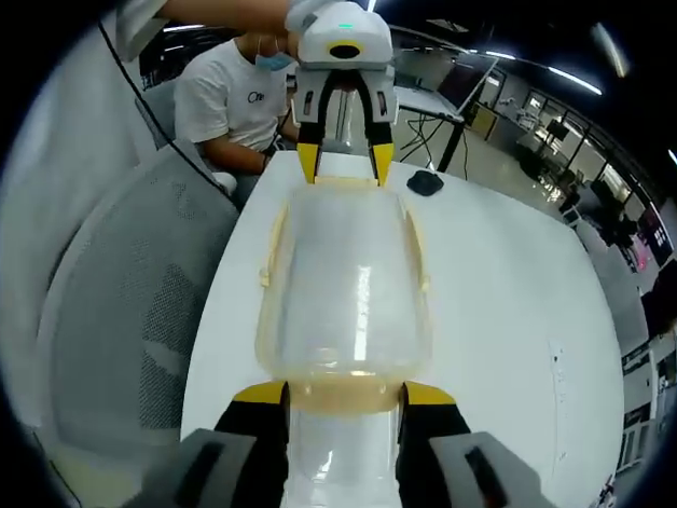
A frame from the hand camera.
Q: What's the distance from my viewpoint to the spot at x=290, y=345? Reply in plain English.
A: 0.121 meters or so.
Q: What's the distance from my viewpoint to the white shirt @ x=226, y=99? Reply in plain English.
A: 0.518 meters or so.
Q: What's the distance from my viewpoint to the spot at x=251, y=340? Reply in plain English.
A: 0.238 meters or so.
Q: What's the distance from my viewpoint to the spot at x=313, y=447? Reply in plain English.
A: 0.171 meters or so.
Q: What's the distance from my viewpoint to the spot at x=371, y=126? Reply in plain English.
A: 0.194 meters or so.
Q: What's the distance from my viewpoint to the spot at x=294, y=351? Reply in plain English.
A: 0.119 meters or so.
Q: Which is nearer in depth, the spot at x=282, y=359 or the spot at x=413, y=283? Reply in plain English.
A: That would be the spot at x=282, y=359.
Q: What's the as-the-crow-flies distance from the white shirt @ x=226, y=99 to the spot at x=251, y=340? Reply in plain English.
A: Approximately 0.688 meters.
